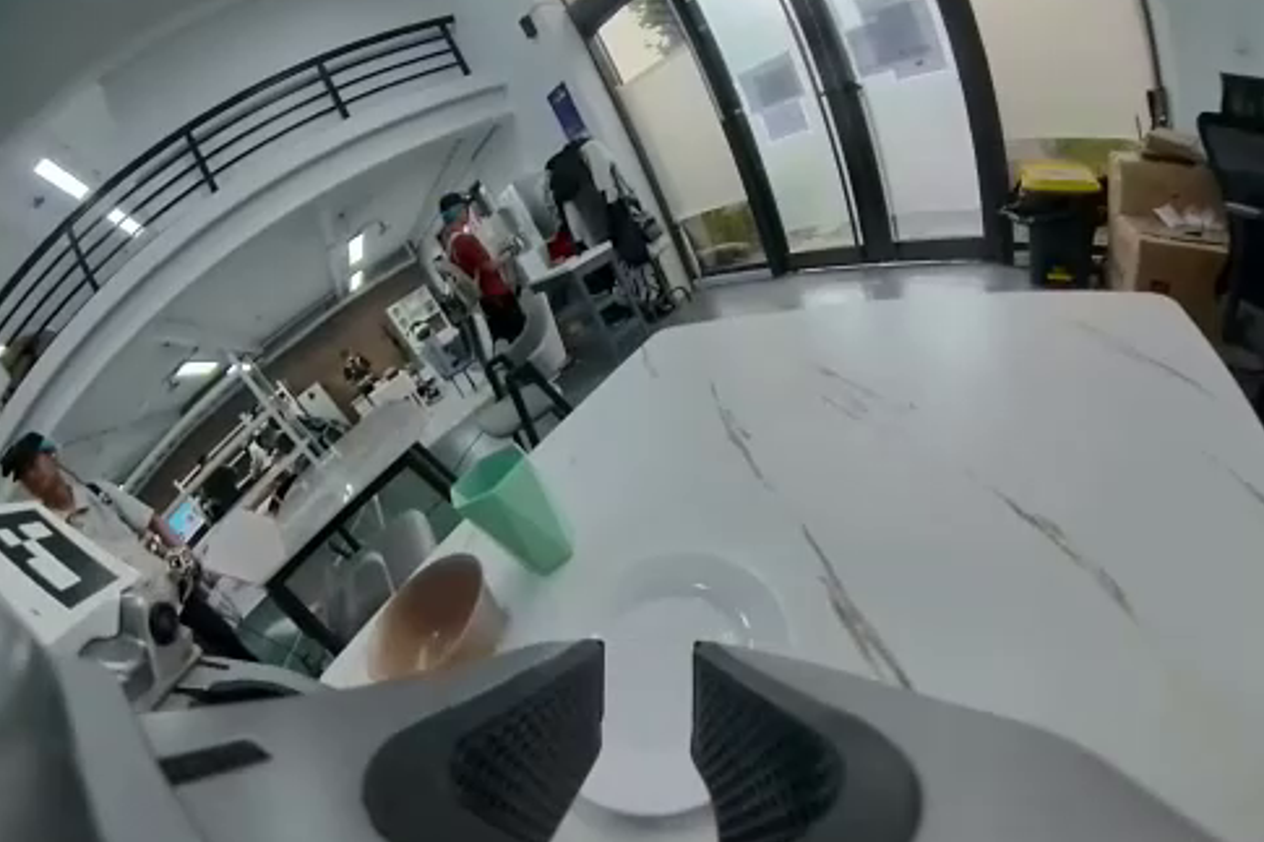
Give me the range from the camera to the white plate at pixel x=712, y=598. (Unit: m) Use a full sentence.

The z-distance from the camera to the white plate at pixel x=712, y=598 is 0.234 m.

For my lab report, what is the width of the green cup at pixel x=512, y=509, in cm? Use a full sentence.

The real width of the green cup at pixel x=512, y=509 is roughly 5.4 cm.

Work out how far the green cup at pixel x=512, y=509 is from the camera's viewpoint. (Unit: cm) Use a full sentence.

Relative to the camera, the green cup at pixel x=512, y=509 sits at a depth of 27.1 cm.

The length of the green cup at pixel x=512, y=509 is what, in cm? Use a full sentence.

The overall length of the green cup at pixel x=512, y=509 works out to 10.3 cm.

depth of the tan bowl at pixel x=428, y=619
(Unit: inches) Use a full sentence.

The tan bowl at pixel x=428, y=619 appears at a camera distance of 11.5 in.

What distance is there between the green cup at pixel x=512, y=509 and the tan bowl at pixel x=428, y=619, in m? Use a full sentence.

The 3D distance between the green cup at pixel x=512, y=509 and the tan bowl at pixel x=428, y=619 comes to 0.136 m.

